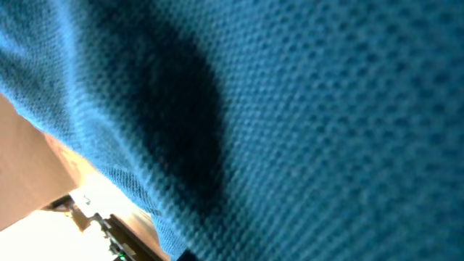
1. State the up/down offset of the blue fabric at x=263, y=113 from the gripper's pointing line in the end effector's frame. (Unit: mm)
up 46
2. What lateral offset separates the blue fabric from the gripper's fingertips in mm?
right 10
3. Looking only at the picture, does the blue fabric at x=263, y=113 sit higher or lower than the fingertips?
higher
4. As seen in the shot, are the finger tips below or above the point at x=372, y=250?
above
